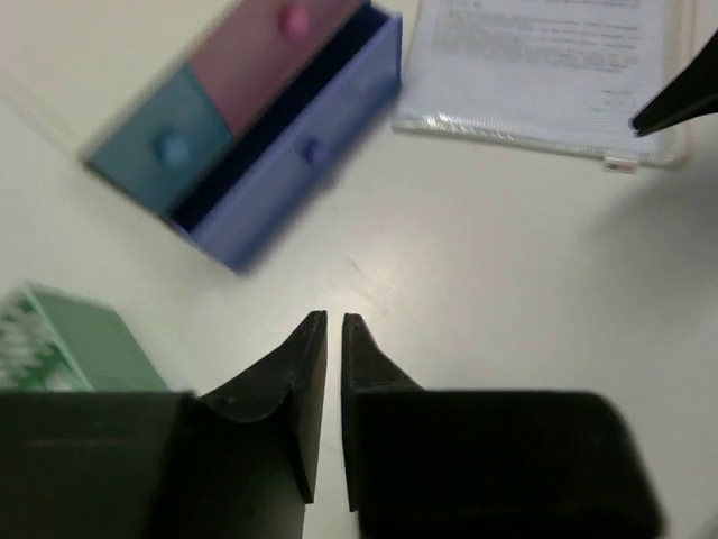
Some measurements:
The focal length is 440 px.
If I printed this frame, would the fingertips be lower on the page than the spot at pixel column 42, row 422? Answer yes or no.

No.

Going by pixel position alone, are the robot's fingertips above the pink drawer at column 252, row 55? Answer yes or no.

No.

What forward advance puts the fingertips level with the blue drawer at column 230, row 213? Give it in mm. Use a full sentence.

Measured along the approach axis, the fingertips are short of the blue drawer at column 230, row 213 by 144 millimetres.

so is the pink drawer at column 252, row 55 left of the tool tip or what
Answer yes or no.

yes

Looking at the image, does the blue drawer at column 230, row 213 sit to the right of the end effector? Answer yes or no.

no

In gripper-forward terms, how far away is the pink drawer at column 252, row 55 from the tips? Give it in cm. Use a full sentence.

Counting only the direction the gripper points, the pink drawer at column 252, row 55 is ahead of the jaw tips by 19.7 centimetres.

